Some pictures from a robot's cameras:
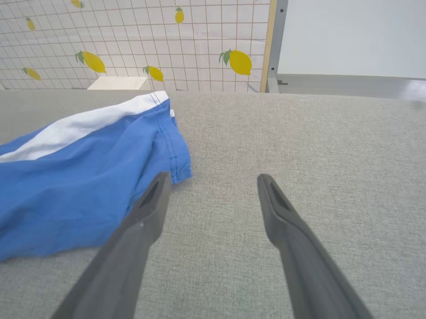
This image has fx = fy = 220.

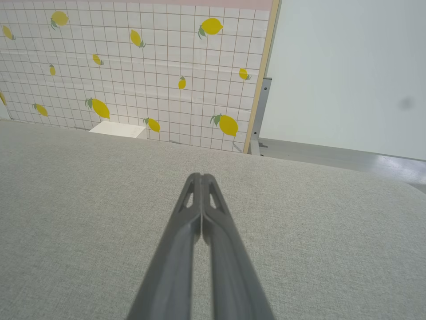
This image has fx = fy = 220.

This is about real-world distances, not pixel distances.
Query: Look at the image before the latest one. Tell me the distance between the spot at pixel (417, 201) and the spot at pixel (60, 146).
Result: Roughly 363 mm.
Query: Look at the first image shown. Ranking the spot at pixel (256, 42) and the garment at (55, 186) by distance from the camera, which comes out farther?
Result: The spot at pixel (256, 42).
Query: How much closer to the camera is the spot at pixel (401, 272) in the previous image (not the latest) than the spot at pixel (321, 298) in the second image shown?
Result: 58 mm.
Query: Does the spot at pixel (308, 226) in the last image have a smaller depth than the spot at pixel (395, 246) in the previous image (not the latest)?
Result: No.
